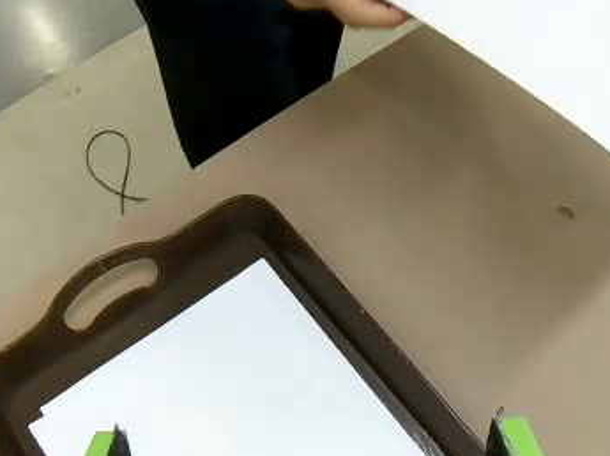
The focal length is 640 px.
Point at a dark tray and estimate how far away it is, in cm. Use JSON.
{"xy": [244, 232], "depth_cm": 51.5}
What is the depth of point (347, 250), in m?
0.518
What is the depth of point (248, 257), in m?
0.510
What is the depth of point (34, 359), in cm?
46.5
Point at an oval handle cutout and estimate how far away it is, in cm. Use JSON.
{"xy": [129, 276], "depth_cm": 50.1}
